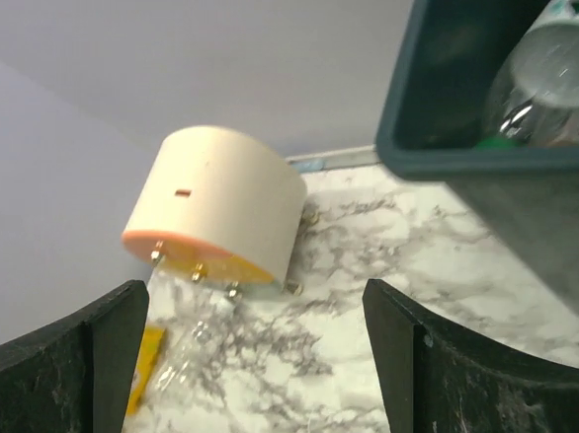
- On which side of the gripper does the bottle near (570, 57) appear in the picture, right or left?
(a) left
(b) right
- b
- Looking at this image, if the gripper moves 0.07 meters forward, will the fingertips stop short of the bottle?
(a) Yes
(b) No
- a
